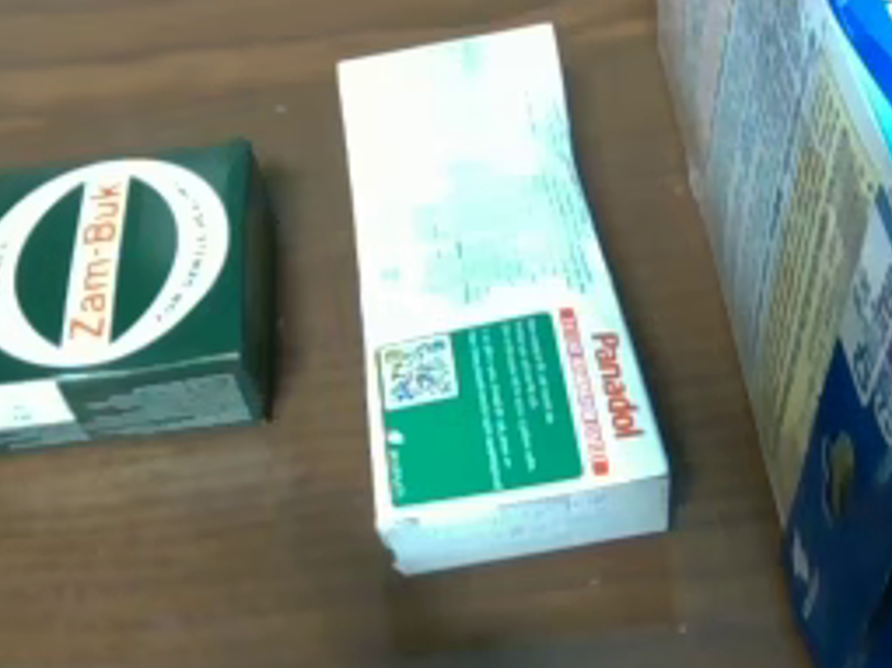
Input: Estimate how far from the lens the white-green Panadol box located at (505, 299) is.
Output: 21.5 cm
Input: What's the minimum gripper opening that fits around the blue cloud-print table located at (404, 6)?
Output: Blue cloud-print table not visible
